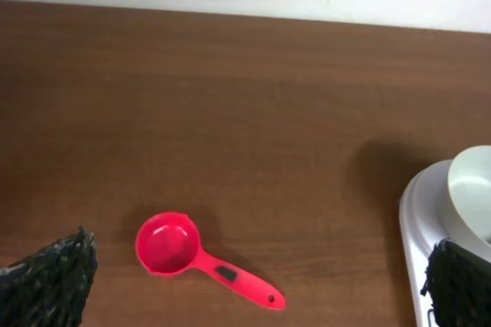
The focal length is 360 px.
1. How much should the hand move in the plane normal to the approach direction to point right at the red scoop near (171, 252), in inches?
Left by 3.7 in and down by 7.4 in.
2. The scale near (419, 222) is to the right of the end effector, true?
Yes.
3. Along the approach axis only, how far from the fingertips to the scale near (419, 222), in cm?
21.0 cm.
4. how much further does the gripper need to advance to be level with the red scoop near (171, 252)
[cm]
19.0 cm.
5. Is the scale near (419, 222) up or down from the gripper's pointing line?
Down.
